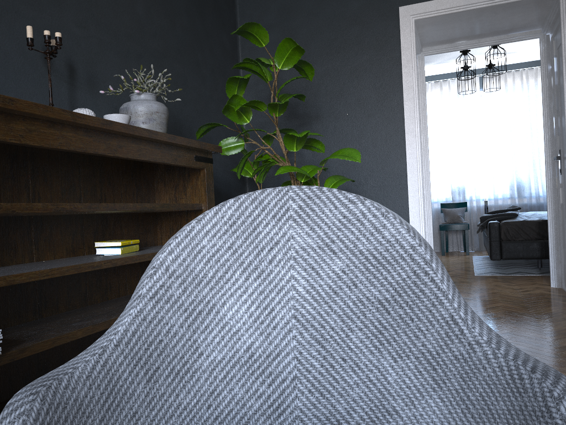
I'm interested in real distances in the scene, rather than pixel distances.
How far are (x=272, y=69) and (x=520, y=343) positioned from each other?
2.15 m

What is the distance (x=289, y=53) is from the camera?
2823 millimetres

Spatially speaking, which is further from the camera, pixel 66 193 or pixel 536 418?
pixel 66 193

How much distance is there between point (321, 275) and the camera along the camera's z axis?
798 millimetres

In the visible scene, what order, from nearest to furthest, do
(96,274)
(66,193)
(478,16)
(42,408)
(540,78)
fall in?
1. (42,408)
2. (66,193)
3. (96,274)
4. (478,16)
5. (540,78)

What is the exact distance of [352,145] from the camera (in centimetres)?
390

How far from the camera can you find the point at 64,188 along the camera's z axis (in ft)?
7.42

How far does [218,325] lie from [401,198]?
3.19 meters

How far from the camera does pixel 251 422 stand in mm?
787

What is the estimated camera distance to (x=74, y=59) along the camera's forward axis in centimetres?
242

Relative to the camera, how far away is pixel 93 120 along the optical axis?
1.85 m

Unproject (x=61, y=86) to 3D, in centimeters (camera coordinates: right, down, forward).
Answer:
(-105, -63, 232)

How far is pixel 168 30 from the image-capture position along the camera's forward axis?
3.21 meters

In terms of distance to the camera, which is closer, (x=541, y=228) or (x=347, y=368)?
(x=347, y=368)

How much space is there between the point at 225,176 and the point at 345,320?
3.20m

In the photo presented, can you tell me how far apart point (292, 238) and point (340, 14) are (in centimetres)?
353

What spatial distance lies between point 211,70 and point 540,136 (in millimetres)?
5785

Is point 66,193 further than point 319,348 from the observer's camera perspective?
Yes

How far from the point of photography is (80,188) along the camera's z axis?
2.35 meters

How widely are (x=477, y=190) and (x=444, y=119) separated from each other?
125 centimetres

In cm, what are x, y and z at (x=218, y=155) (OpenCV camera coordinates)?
(-50, -50, 379)

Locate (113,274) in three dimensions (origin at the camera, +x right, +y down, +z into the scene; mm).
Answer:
(-880, 281, 2538)

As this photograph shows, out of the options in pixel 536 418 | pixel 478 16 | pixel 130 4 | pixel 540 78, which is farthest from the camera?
pixel 540 78
